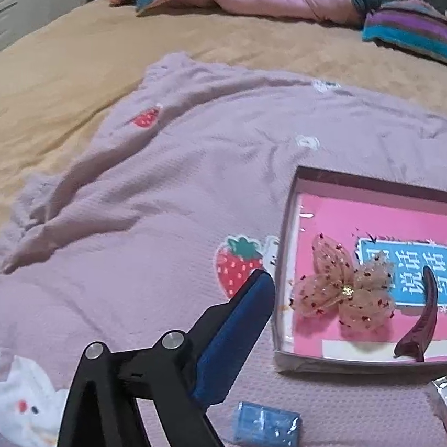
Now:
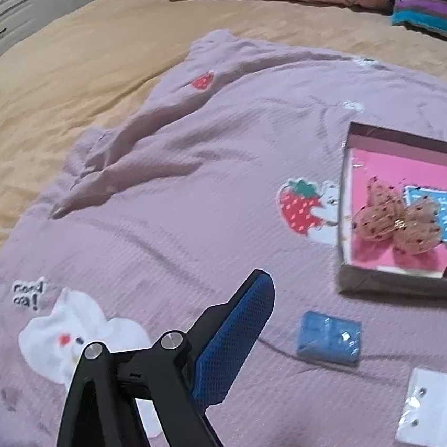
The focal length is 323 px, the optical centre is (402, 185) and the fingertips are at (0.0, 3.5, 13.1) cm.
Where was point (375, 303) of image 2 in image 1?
[319, 384]
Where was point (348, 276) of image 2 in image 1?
[285, 360]
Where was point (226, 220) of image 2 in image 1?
[161, 287]
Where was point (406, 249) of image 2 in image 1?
[352, 326]
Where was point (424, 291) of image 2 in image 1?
[373, 371]
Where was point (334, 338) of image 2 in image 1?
[270, 431]
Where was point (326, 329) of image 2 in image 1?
[261, 421]
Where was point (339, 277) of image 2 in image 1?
[277, 360]
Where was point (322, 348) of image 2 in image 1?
[257, 440]
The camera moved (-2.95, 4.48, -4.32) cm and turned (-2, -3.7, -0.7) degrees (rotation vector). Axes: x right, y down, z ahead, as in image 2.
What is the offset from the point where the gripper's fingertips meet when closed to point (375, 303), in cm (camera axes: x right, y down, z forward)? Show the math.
Same point in image 1: (319, 384)
Lens distortion: too large to triangulate
Estimated depth ≈ 26.0 cm
Right of the camera ≈ -2.3 cm
Down from the camera ≈ 10.0 cm
From the fingertips = (right, down, depth) - fingertips = (-2.3, 10.0, 26.0) - (0.0, 3.5, 13.1) = (-2.3, 6.5, 12.9) cm
Between the fingers? no
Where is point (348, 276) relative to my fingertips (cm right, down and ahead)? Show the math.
Same point in image 1: (285, 360)
Lens distortion: too large to triangulate
Estimated depth ≈ 24.8 cm
Right of the camera ≈ -4.3 cm
Down from the camera ≈ 7.2 cm
From the fingertips = (right, down, depth) - fingertips = (-4.3, 7.2, 24.8) - (0.0, 3.5, 13.1) = (-4.3, 3.7, 11.7) cm
Between the fingers? no
